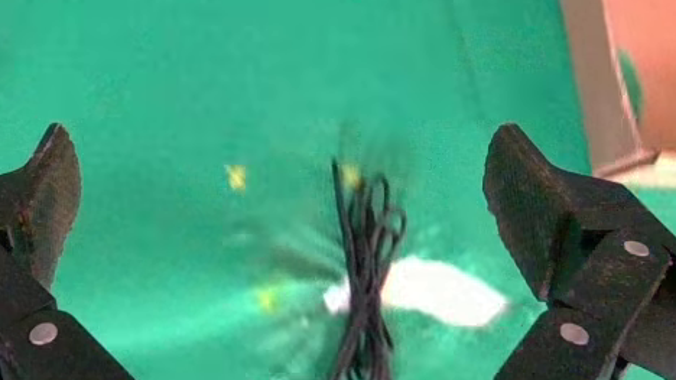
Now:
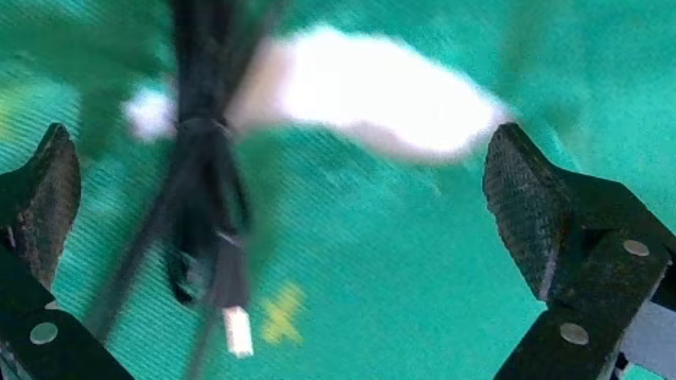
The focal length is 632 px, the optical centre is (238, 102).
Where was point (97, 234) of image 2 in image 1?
[313, 359]
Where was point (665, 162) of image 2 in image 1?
hidden
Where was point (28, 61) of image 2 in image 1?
[280, 271]
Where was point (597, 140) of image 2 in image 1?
hidden
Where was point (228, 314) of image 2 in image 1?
out of view
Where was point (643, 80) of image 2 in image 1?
hidden
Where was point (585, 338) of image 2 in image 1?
on the gripper
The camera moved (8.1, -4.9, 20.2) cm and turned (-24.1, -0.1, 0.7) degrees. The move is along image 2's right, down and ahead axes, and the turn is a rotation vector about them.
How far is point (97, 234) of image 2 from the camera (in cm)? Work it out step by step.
In image 1: (313, 359)
Lens distortion: small
Corrected for the turn = (313, 359) rotated by (24.1, 0.1, -0.7) degrees = (310, 79)
Parallax in x = 310 − 97 = 213 px
Pixels from centre = 310 − 238 = 72 px
Depth = (focal length × move right − pixels from centre × move ahead) ÷ parallax = (632 × 8.1 − 72 × 20.2) ÷ 213 = (5119.2 − 1454.4) ÷ 213 = 3664.8 ÷ 213 = 17.2 cm
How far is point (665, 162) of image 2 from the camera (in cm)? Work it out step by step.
In image 1: hidden, so can't triangulate
Estimated depth ≈ 18.9 cm
